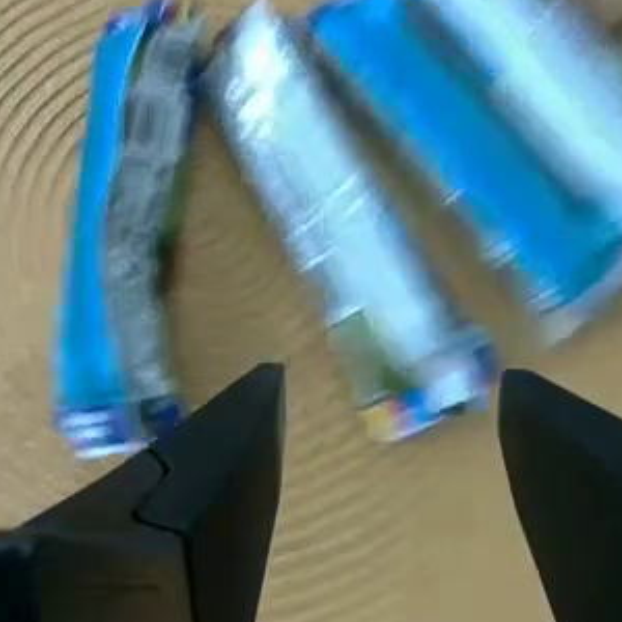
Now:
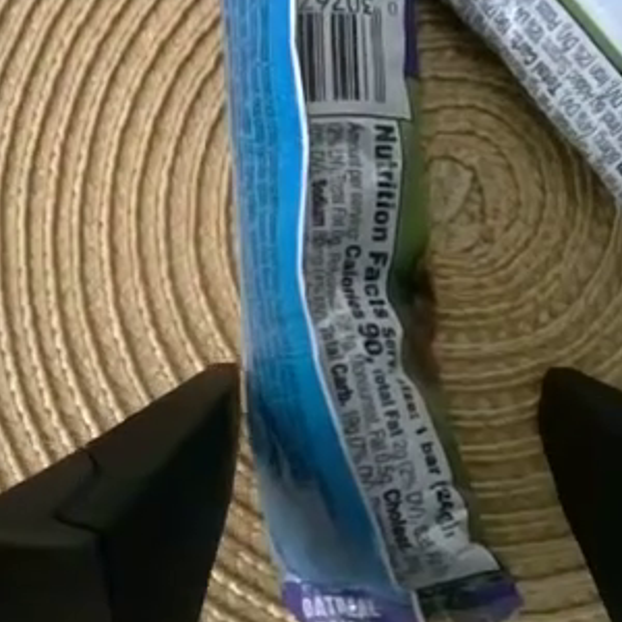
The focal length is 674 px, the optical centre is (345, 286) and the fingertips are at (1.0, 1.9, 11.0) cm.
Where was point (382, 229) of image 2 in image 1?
[150, 215]
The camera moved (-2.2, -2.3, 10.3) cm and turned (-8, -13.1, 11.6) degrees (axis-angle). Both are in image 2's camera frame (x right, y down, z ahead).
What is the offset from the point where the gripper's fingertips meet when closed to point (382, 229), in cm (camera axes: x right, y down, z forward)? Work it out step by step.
Same point in image 1: (150, 215)
Lens distortion: small
Corrected for the turn = (150, 215) rotated by (8, 13.1, -11.6) degrees = (287, 148)
Parallax in x = 287 - 382 = -95 px
Pixels from centre = 287 - 345 = -58 px
Depth = (focal length · move right - pixels from centre · move ahead) / parallax = (674 · (-2.2) - (-58) · 10.3) / (-95) = (-1482.8 - (-597.4)) / (-95) = -885.4 / (-95) = 9.3 cm
Right of the camera = (x - centre x) · depth / focal length = (382 - 345) · 9.3 / 674 = 0.5 cm
Down from the camera = (y - centre y) · depth / focal length = (229 - 286) · 9.3 / 674 = -0.8 cm
Offset = (right, down, depth) - fingertips = (0.5, -0.8, 9.3) - (1.0, 1.9, 11.0) = (-0.5, -2.7, -1.7) cm
Between the fingers? no
